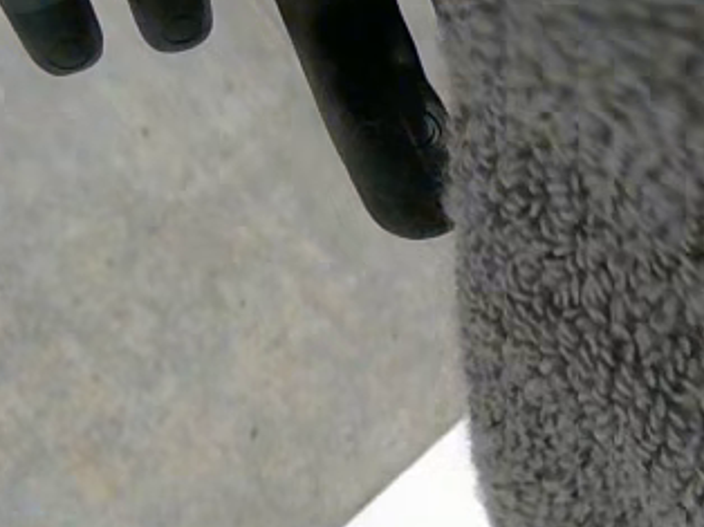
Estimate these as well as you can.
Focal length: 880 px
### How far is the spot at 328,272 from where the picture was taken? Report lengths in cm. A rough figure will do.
Approximately 68 centimetres.

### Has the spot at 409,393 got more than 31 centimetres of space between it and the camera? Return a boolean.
True

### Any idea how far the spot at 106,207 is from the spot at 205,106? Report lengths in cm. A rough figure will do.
About 10 centimetres, straight-line.

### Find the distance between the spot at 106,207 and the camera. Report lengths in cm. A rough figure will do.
That's 63 centimetres.

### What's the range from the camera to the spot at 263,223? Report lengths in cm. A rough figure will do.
67 centimetres or so.

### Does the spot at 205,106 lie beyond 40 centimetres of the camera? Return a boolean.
True

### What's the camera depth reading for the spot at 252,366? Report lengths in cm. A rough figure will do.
Looks like 66 centimetres.

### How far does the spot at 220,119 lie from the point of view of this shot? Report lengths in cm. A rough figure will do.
Estimated at 66 centimetres.

